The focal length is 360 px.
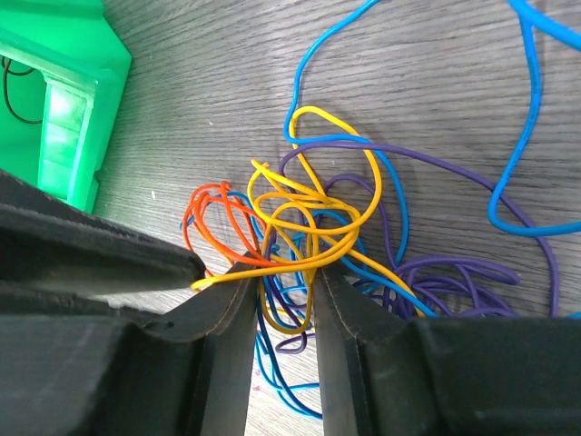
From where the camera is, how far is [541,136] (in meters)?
0.090

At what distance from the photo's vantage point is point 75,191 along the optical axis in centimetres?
21.9

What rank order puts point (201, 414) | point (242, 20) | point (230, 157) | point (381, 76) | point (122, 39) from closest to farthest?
1. point (201, 414)
2. point (381, 76)
3. point (242, 20)
4. point (230, 157)
5. point (122, 39)

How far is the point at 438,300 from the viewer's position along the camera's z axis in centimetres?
11.7

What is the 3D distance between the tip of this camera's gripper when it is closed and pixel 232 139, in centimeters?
6.1

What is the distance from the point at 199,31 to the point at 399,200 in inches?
4.47

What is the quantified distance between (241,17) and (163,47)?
57 millimetres

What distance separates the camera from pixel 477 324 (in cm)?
3.4

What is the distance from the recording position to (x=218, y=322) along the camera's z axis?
7.6 cm

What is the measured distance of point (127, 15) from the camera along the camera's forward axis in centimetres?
18.3

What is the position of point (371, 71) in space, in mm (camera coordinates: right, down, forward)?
(25, -46, 112)

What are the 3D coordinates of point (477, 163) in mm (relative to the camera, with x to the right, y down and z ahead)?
(53, -16, 101)

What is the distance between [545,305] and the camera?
0.335ft

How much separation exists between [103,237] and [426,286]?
105 mm

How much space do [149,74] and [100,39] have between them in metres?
0.028

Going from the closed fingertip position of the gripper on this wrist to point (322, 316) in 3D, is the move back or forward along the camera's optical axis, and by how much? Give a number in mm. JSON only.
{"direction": "back", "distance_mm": 54}

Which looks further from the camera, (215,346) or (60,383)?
(215,346)

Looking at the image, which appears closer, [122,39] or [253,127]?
[253,127]

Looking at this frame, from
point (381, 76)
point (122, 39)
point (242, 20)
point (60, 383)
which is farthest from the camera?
point (122, 39)

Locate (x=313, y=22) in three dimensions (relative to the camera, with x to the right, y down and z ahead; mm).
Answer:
(7, -66, 119)

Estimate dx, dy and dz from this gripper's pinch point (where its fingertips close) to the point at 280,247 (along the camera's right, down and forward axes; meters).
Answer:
(-0.002, -0.005, 0.011)

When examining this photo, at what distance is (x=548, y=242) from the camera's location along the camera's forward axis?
0.316 ft

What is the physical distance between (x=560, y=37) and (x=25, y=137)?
0.949ft

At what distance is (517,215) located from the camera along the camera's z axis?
99 millimetres

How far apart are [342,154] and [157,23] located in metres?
0.117

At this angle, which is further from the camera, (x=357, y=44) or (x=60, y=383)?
(x=357, y=44)

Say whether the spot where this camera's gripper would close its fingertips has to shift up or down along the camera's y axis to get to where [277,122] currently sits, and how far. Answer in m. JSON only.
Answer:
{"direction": "up", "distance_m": 0.056}
